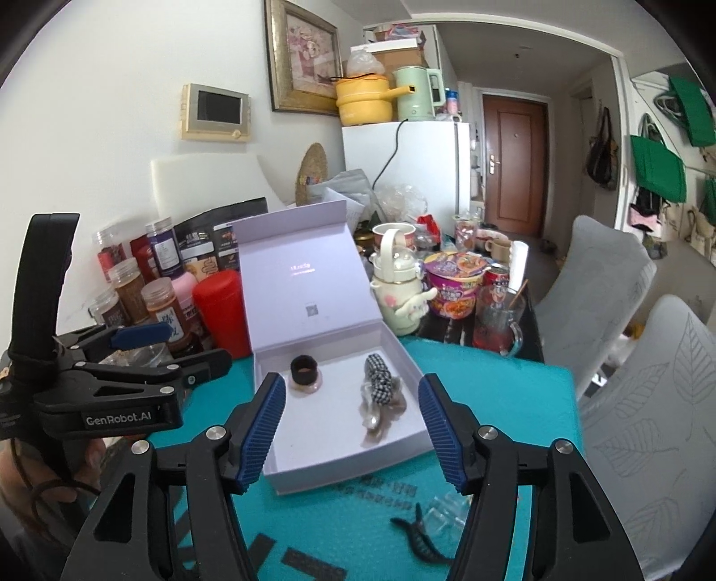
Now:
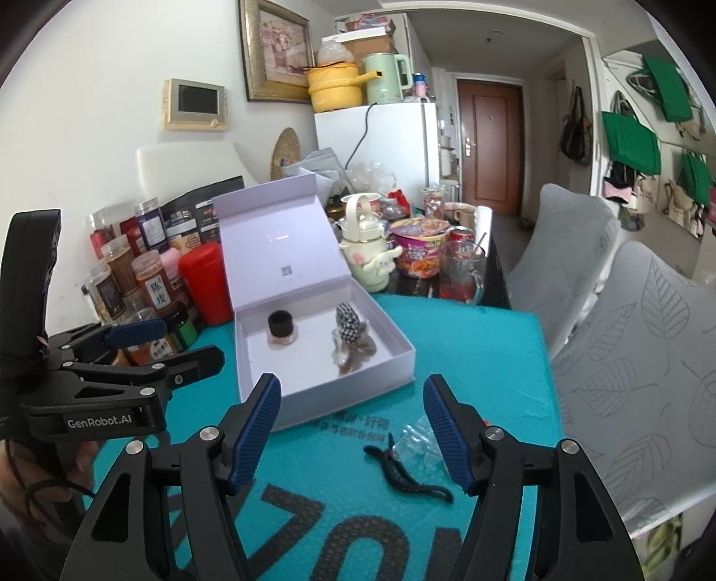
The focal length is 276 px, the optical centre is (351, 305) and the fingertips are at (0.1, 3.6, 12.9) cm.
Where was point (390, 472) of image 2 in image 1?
[416, 543]
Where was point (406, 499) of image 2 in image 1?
[429, 569]
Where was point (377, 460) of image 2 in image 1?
[403, 530]
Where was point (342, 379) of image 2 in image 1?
[370, 439]
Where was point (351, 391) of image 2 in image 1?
[378, 452]
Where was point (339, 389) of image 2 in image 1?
[366, 449]
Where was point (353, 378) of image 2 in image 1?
[381, 438]
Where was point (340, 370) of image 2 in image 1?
[368, 431]
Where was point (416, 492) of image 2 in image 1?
[440, 563]
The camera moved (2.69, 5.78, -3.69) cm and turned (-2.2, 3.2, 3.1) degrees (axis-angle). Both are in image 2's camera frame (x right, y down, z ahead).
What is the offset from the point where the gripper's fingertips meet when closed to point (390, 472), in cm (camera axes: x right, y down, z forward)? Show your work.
Same point in image 1: (416, 543)
Lens distortion: too large to triangulate
Depth ≈ 24.4 cm
Right of the camera ≈ 3.9 cm
Down from the camera ≈ 17.1 cm
From the fingertips = (right, down, depth) − fingertips = (3.9, 17.1, 24.4) − (0.1, 3.6, 12.9) = (3.8, 13.5, 11.5) cm
Between the fingers? no
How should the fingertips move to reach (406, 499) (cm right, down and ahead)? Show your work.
Same point in image 1: (429, 569)
Lens distortion: too large to triangulate
Depth ≈ 22.4 cm
Right of the camera ≈ 5.5 cm
Down from the camera ≈ 19.6 cm
From the fingertips = (right, down, depth) − fingertips = (5.5, 19.6, 22.4) − (0.1, 3.6, 12.9) = (5.4, 16.0, 9.5) cm
Between the fingers? no
